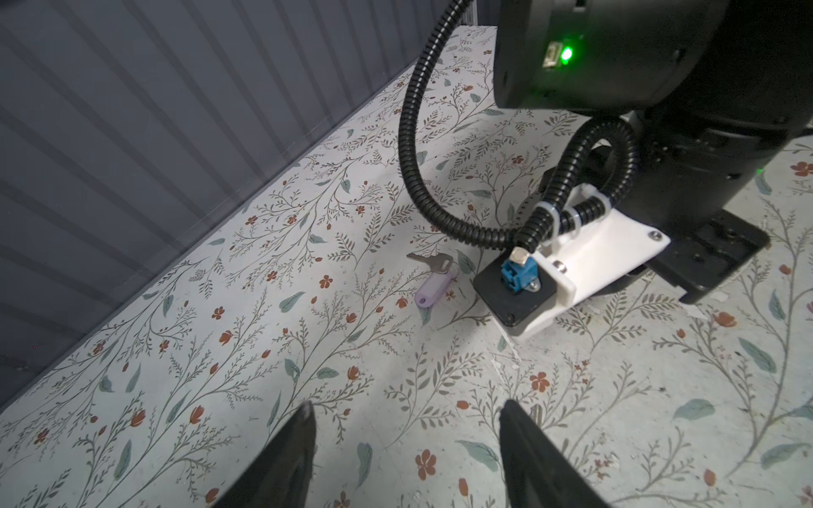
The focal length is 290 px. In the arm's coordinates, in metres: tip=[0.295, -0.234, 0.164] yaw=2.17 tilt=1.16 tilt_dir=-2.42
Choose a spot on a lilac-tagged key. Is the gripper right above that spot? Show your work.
Lilac-tagged key: at (433, 288)
Going straight down, the gripper lands at: (462, 463)
Error right in the picture ≈ -0.011 m
Error up in the picture ≈ 0.137 m
Picture right, in the arm's axes = (cos(yaw), sin(yaw)) = (cos(2.17), sin(2.17)) = (-0.564, 0.826)
Picture up, in the arm's axes = (-sin(yaw), cos(yaw)) = (-0.826, -0.564)
Move = error right * picture right + error up * picture up = -0.011 * (-0.564, 0.826) + 0.137 * (-0.826, -0.564) = (-0.107, -0.086) m
Goal = tip + move = (0.295, -0.234) + (-0.107, -0.086) = (0.188, -0.320) m
Distance to move = sqrt((-0.107)^2 + (-0.086)^2) = 0.137 m
Lined up (within 0.02 m)? 0.137 >= 0.02, so no
